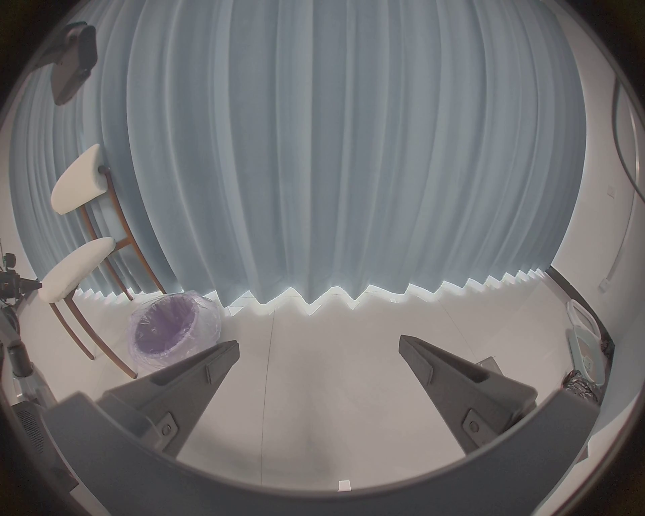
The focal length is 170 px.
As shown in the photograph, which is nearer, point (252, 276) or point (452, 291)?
point (252, 276)

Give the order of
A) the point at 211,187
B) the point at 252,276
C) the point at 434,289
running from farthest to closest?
the point at 434,289, the point at 252,276, the point at 211,187

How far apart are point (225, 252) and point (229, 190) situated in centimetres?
26.1

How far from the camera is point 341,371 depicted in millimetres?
507

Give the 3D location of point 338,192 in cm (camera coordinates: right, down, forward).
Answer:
(5.6, -21.7, 55.0)

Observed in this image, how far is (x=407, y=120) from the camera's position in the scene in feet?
1.207

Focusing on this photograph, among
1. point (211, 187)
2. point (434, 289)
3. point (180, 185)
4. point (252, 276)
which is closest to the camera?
point (180, 185)

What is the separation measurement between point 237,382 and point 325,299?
1.564 ft

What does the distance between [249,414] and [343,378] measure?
0.308m

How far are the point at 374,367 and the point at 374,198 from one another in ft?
1.761

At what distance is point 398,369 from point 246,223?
0.680 m

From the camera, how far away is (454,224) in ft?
1.888

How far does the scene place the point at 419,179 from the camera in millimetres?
474

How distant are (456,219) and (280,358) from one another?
0.828 meters

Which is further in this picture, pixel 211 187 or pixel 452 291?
pixel 452 291

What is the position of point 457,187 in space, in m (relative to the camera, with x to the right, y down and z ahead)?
(0.474, -0.251, 0.486)

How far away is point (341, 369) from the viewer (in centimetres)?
51.3

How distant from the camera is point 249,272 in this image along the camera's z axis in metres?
0.628

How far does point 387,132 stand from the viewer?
1.300ft

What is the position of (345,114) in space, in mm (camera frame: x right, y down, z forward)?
(67, -400, 396)

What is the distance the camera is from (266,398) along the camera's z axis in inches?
16.83

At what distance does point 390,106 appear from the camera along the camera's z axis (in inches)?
14.01

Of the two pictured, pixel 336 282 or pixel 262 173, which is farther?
pixel 336 282
